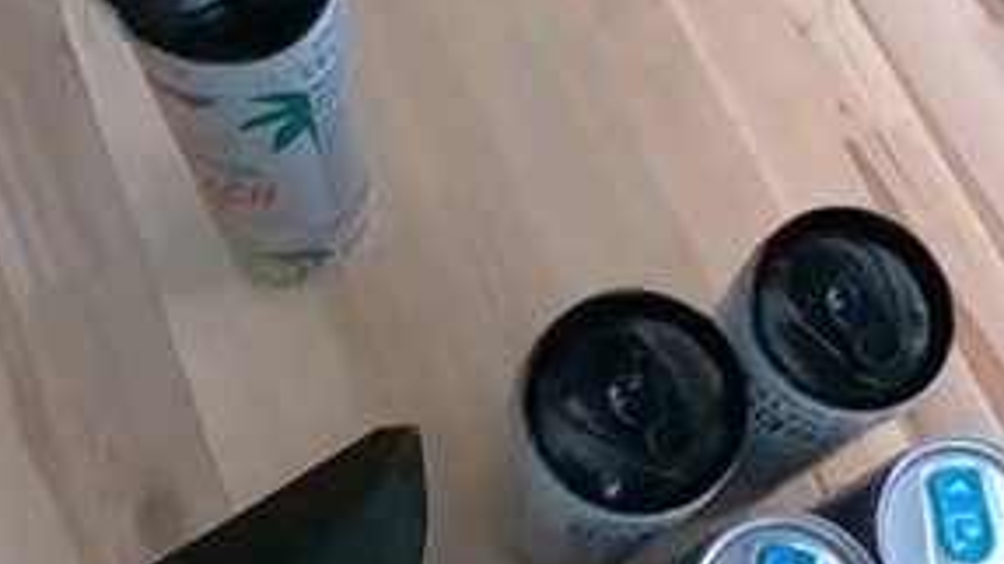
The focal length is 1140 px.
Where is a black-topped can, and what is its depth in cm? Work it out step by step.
Location: (834, 313)
Edges: (752, 257), (862, 432)
Apparent span = sqrt((862 - 752)^2 + (432 - 257)^2) = 207 px
Actual span: about 5.1 cm
Distance = focal length * actual span / apparent span = 1140 * 5.1 / 207 = 28.1 cm
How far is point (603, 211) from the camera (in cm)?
45.3
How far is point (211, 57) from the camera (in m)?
0.286
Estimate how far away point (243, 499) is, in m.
0.391
